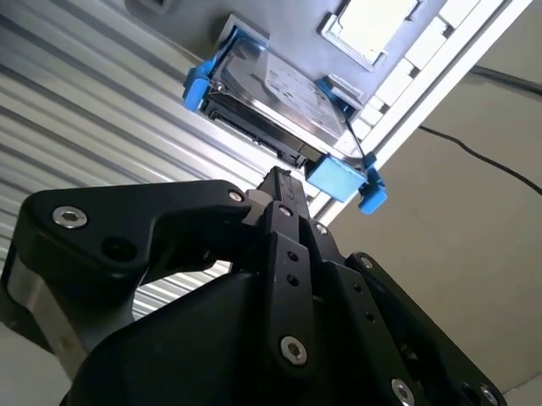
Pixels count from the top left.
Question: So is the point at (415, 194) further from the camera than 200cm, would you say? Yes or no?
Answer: No

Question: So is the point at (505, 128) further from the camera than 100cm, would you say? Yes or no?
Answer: Yes

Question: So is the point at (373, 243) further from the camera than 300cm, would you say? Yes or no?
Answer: No

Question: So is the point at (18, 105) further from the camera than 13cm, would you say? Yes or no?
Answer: Yes

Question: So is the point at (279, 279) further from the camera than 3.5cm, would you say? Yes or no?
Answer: Yes

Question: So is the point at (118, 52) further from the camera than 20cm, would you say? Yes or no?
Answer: Yes

